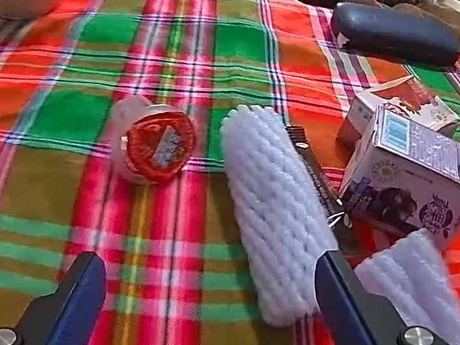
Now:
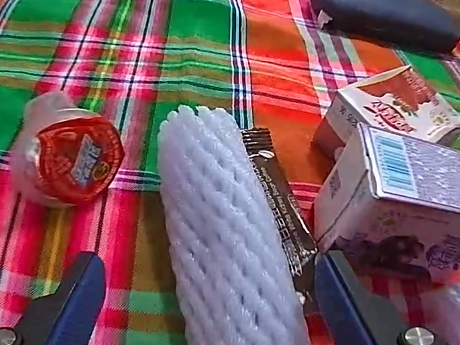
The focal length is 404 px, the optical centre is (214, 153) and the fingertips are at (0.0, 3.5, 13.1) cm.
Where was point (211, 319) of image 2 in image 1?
[271, 251]
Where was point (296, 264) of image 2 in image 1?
[330, 220]
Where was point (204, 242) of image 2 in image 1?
[262, 200]
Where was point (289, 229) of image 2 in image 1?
[323, 197]
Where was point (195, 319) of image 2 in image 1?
[258, 255]
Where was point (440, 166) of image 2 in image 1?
[433, 144]
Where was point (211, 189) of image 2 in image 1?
[266, 162]
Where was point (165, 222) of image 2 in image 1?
[230, 191]
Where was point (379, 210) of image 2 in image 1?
[378, 158]
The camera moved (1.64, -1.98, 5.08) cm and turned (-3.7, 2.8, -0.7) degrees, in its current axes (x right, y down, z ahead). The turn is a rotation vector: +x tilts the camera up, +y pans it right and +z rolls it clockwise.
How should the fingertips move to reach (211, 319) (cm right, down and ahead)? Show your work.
Match in image 1: (271, 251)
Lens distortion: noticeable, but triangulation still works here
Corrected for the turn = (271, 251) rotated by (3.7, -2.8, 0.7) degrees = (249, 224)
Shift in y = 224 − 319 = -95 px
Pixels from centre = 224 − 153 = 71 px
Depth = (focal length × move down − pixels from centre × move ahead) / shift = (404 × (-1.98) − 71 × 5.08) / (-95) = (-799.92 − 360.68) / (-95) = -1160.6 / (-95) = 12.2 cm
Right of the camera ≈ -0.1 cm
Down from the camera ≈ 5.3 cm
Offset = (right, down, depth) − fingertips = (-0.1, 5.3, 12.2) − (0.0, 3.5, 13.1) = (-0.1, 1.8, -0.9) cm
If I closed now, would that point be between the fingertips? maybe
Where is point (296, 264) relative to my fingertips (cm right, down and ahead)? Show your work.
Match in image 1: (330, 220)
Lens distortion: small
Corrected for the turn = (330, 220) rotated by (3.7, -2.8, 0.7) degrees = (307, 194)
Shift in y = 194 − 264 = -70 px
Pixels from centre = 194 − 153 = 41 px
Depth = (focal length × move down − pixels from centre × move ahead) / shift = (404 × (-1.98) − 41 × 5.08) / (-70) = (-799.92 − 208.28) / (-70) = -1008.2 / (-70) = 14.4 cm
Right of the camera ≈ 3.1 cm
Down from the camera ≈ 4.1 cm
Offset = (right, down, depth) − fingertips = (3.1, 4.1, 14.4) − (0.0, 3.5, 13.1) = (3.1, 0.6, 1.3) cm
If I closed now, would that point be between the fingertips? maybe
